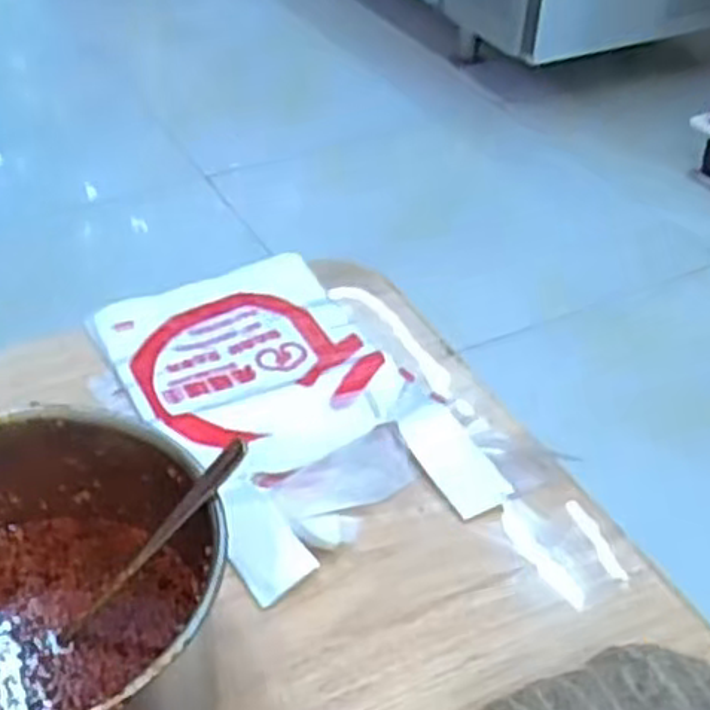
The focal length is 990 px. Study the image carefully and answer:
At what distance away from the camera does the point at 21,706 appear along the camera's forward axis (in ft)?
1.240

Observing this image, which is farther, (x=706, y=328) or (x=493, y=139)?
(x=493, y=139)

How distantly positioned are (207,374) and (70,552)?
0.172 meters

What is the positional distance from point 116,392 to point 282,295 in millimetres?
130

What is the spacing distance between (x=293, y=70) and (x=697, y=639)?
2.345m

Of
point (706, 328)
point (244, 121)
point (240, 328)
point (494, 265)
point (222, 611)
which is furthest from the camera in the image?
point (244, 121)

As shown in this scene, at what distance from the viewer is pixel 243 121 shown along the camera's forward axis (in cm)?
246.1

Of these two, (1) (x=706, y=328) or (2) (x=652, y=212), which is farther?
(2) (x=652, y=212)

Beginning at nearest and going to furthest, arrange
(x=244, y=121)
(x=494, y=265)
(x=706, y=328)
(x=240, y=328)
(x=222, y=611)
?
(x=222, y=611)
(x=240, y=328)
(x=706, y=328)
(x=494, y=265)
(x=244, y=121)

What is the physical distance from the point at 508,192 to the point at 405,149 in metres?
0.314

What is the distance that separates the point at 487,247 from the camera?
7.088 feet

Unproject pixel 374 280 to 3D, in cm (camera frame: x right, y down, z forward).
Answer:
(1.3, -4.9, 66.6)

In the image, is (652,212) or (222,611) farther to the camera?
(652,212)

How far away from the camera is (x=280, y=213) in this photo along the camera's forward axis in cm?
222.7

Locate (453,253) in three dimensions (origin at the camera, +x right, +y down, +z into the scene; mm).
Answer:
(209, -215, 2148)

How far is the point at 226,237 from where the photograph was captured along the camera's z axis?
2230 mm

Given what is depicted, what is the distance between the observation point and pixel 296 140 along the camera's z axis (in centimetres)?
249.3

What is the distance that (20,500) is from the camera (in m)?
0.442

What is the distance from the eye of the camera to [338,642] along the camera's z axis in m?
0.451

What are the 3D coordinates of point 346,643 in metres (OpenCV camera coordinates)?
(-0.004, 0.134, 0.451)

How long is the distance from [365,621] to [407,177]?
6.549 ft

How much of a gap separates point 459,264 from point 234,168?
22.54 inches

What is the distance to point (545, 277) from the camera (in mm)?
2068
